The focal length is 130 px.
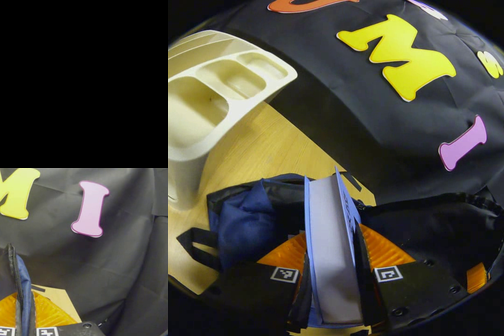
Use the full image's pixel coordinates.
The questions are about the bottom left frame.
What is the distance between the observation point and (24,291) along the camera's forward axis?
119mm

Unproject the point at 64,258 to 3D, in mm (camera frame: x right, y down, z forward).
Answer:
(-96, 36, 654)

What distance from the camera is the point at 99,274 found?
2.367 feet

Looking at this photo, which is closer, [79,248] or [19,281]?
[19,281]

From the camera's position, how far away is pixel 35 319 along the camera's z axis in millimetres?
83

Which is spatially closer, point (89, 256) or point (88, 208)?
point (88, 208)

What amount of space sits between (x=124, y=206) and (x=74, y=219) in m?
0.301

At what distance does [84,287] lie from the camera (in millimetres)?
727

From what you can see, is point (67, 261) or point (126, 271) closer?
point (67, 261)

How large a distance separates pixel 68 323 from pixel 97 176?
729 millimetres

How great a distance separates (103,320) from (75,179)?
0.968m

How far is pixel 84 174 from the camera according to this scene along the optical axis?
59.4 cm

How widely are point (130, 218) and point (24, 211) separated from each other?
557 millimetres

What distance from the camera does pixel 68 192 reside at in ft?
1.913

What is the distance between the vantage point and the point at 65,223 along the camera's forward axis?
0.597m

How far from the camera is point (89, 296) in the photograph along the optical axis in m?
0.747

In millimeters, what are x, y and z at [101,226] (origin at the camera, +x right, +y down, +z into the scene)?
(94, -136, 653)
